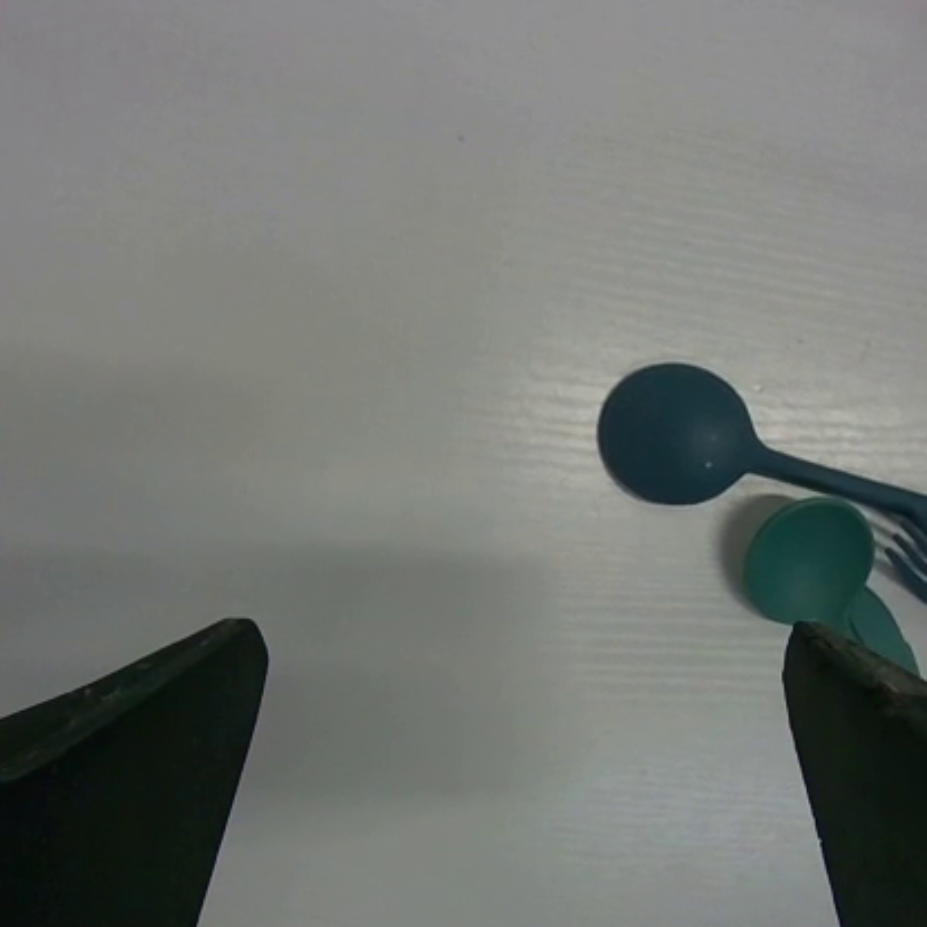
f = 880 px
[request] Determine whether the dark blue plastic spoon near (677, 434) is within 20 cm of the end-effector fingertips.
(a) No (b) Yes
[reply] (b) Yes
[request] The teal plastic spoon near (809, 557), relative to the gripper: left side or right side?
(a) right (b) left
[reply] (a) right
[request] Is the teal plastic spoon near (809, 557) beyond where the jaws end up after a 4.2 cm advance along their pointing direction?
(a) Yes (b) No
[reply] (a) Yes
